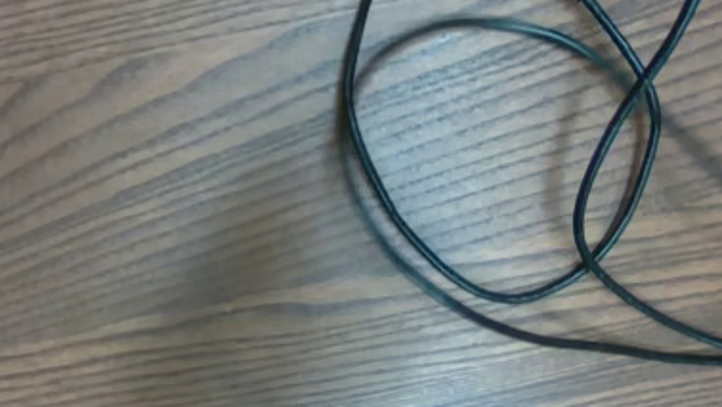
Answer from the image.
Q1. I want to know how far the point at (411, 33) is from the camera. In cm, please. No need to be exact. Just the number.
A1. 30

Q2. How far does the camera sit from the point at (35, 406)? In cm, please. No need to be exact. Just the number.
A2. 29

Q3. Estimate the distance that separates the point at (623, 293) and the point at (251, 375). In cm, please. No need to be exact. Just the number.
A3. 19

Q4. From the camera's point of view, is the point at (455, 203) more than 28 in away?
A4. nope

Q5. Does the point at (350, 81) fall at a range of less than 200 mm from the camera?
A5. nope

